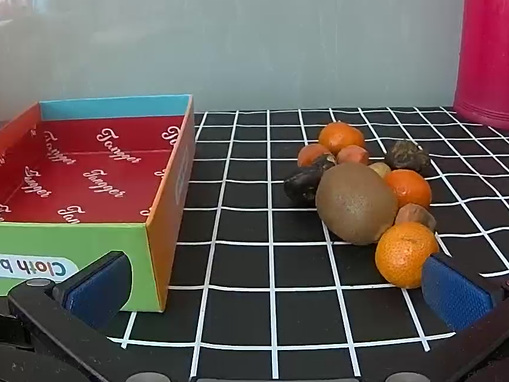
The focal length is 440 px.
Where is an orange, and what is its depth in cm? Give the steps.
Location: (405, 247)
Endpoints: (389, 282), (419, 223)
Span in the image = √((419 − 389)² + (282 − 223)²) = 66 px
Physical span ≈ 3.8 cm
Distance from the camera = focal length × physical span / span in the image = 440 × 3.8 / 66 = 25.3 cm
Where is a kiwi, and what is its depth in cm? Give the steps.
Location: (355, 201)
Endpoints: (328, 228), (380, 176)
Span in the image = √((380 − 328)² + (228 − 176)²) = 74 px
Physical span ≈ 4.9 cm
Distance from the camera = focal length × physical span / span in the image = 440 × 4.9 / 74 = 29.1 cm
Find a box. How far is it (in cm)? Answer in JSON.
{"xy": [82, 180], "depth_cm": 37.7}
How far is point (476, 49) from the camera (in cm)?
51.4
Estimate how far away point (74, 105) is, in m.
0.42
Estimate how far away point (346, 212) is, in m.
0.28
